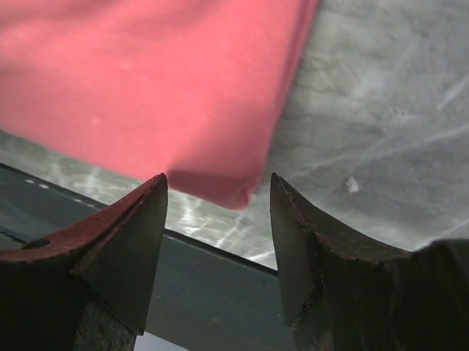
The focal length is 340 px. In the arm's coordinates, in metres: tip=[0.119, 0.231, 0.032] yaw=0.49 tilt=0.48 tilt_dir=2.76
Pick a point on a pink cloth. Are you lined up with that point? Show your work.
Pink cloth: at (140, 58)
Going straight down, the gripper lands at: (228, 167)
Error right in the image ~ -0.040 m
Error up in the image ~ 0.050 m
Image right, in the arm's axes = (cos(yaw), sin(yaw)) = (cos(0.49), sin(0.49)) = (0.882, 0.471)
Image up, in the arm's axes = (-sin(yaw), cos(yaw)) = (-0.471, 0.882)
Move = error right * image right + error up * image up = -0.040 * (0.882, 0.471) + 0.050 * (-0.471, 0.882) = (-0.059, 0.025) m
Goal = tip + move = (0.119, 0.231) + (-0.059, 0.025) = (0.060, 0.256) m
Distance to move = sqrt((-0.059)**2 + 0.025**2) = 0.064 m
Lined up (within 0.02 m)? 0.064 >= 0.02, so no
